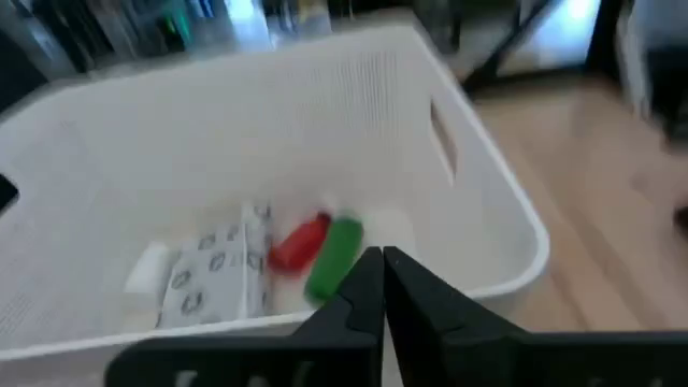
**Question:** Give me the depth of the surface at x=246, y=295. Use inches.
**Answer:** 13.0

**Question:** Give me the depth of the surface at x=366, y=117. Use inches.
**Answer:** 14.4

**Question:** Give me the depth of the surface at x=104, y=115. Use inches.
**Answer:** 14.2

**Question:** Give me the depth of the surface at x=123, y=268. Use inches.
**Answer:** 15.0

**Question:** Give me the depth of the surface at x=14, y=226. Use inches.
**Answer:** 11.1

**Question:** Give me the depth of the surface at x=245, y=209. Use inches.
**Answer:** 16.6

